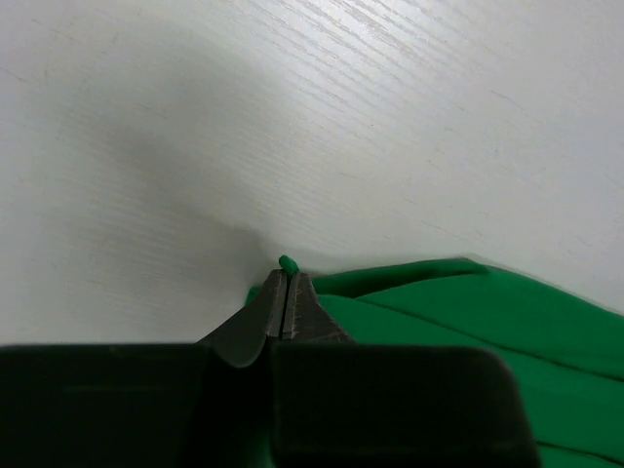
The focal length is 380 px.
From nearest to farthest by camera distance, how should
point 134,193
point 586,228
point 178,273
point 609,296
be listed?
point 134,193, point 178,273, point 586,228, point 609,296

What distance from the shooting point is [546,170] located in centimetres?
18.3

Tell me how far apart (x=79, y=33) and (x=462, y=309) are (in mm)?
203

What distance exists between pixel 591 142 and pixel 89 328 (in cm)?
25.5

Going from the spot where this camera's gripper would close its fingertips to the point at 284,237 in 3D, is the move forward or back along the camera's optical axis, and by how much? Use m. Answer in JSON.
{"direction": "forward", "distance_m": 0.026}

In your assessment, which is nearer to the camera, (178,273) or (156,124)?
(156,124)

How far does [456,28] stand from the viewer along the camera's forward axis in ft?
0.482

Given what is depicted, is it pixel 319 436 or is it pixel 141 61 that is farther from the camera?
pixel 141 61

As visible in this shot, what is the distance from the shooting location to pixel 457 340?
20.1 cm

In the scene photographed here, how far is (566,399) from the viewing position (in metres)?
0.243

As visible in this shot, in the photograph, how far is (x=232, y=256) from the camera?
0.175 meters

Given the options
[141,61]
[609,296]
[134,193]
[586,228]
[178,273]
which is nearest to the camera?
[141,61]

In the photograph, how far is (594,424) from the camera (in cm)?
25.7

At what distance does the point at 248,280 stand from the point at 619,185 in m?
0.196

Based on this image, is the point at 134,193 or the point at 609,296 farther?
the point at 609,296

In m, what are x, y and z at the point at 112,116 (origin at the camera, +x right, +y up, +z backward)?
(-0.071, 0.045, -0.140)

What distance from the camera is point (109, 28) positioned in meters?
0.128

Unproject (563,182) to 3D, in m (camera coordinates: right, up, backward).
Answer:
(0.129, 0.027, -0.189)

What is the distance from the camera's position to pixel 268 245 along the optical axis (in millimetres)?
176

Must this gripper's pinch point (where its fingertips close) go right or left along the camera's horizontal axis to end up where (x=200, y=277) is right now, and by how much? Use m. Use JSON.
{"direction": "left", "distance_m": 0.043}

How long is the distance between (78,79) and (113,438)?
0.464 feet

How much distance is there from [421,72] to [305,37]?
0.049 m

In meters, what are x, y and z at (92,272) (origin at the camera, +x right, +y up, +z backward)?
(-0.094, -0.015, -0.168)

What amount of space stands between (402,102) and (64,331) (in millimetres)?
185

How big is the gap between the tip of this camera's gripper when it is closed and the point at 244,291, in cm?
4.4

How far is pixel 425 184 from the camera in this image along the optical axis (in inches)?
6.92

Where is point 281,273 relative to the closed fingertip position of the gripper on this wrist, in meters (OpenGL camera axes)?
(-0.003, 0.003, 0.006)
